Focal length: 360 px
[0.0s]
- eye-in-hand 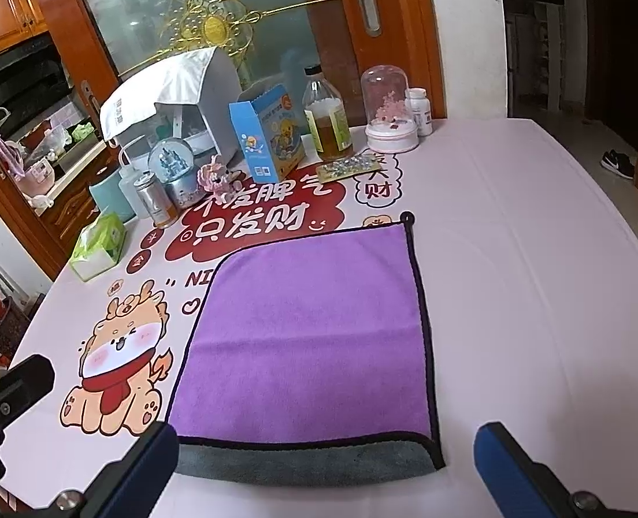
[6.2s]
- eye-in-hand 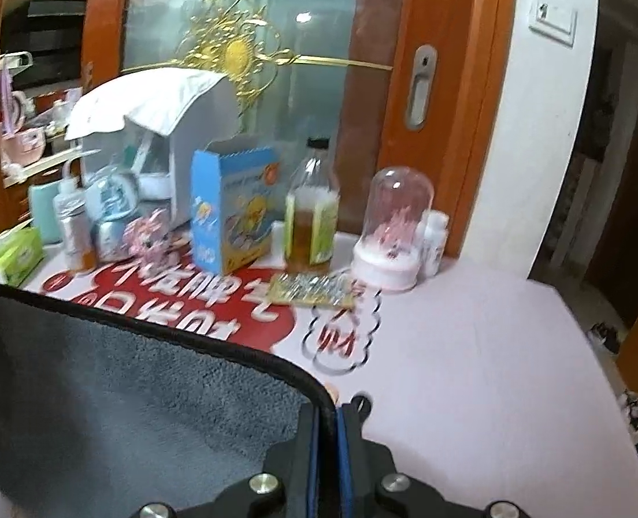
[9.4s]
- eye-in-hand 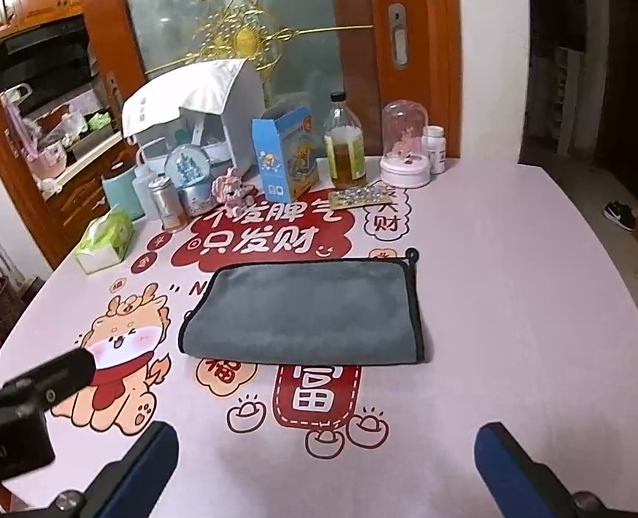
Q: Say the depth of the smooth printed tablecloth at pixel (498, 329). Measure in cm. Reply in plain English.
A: The z-distance from the camera to the smooth printed tablecloth at pixel (498, 329) is 39.7 cm.
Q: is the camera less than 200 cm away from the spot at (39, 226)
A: yep
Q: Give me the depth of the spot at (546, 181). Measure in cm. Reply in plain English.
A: Seen from the camera, the spot at (546, 181) lies at a depth of 70.0 cm.
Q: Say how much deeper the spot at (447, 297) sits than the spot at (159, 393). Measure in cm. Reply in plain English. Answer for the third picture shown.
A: The distance from the camera to the spot at (447, 297) exceeds that to the spot at (159, 393) by 6.1 cm.
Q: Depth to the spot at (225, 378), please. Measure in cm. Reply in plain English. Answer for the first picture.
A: The spot at (225, 378) sits 37.6 cm from the camera.
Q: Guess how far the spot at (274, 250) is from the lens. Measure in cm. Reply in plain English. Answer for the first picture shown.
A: The depth of the spot at (274, 250) is 52.4 cm.
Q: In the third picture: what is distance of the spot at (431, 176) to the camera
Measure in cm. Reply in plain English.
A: The distance between the lens and the spot at (431, 176) is 74.1 cm.
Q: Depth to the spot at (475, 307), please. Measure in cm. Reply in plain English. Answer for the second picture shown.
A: The camera sees the spot at (475, 307) at a depth of 50.4 cm.
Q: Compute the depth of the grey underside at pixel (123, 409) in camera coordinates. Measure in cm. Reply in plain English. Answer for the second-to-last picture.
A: Seen from the camera, the grey underside at pixel (123, 409) lies at a depth of 13.6 cm.
